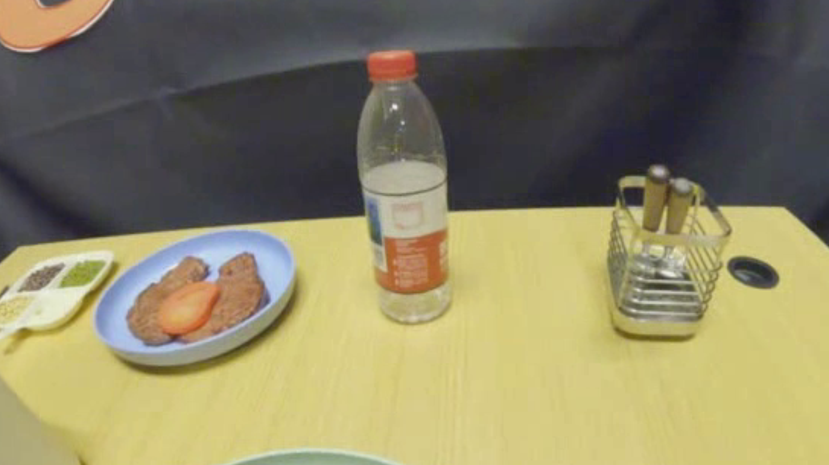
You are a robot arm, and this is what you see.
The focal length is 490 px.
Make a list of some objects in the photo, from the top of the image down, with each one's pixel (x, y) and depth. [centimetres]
1. clear plastic bottle: [402, 164]; 32.5 cm
2. blue plate: [276, 260]; 49.0 cm
3. metal wire basket: [662, 284]; 34.3 cm
4. brown meat patty: [244, 292]; 44.5 cm
5. brown meat patty: [142, 321]; 42.9 cm

